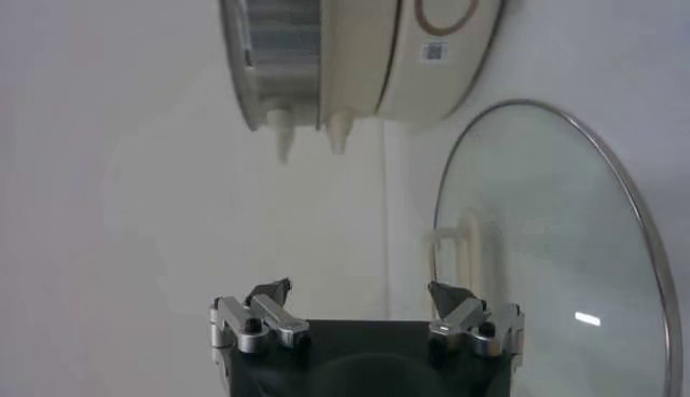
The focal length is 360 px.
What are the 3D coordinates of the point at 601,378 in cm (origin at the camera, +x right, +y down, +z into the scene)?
(15.4, 10.8, 21.2)

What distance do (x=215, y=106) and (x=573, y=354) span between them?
656 millimetres

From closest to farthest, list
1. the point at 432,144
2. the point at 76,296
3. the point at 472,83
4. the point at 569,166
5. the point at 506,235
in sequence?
the point at 569,166
the point at 506,235
the point at 472,83
the point at 432,144
the point at 76,296

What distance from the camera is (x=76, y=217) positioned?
65.4cm

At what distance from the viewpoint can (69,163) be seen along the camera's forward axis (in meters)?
0.653

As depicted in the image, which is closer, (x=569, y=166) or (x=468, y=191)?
(x=569, y=166)

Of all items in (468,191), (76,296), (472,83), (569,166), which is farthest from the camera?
(76,296)

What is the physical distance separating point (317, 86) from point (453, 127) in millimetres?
162

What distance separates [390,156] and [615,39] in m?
0.451

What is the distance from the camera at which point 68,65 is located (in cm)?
65.1

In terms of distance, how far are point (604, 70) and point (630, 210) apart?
0.265ft

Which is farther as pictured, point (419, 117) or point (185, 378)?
point (185, 378)

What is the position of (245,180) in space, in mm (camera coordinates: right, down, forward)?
(-193, -37, 675)

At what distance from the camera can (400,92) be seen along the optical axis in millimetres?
325

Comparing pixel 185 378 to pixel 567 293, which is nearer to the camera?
pixel 567 293

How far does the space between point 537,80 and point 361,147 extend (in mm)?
449

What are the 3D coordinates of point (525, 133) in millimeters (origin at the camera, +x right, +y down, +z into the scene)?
(136, -51, 268)

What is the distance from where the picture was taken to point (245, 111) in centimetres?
32.7

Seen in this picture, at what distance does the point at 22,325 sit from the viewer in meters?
0.648

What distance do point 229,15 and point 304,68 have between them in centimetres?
6.7

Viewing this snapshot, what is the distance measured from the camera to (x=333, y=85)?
0.305m

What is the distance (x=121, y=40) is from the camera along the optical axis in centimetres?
65.7

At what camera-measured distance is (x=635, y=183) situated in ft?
0.608
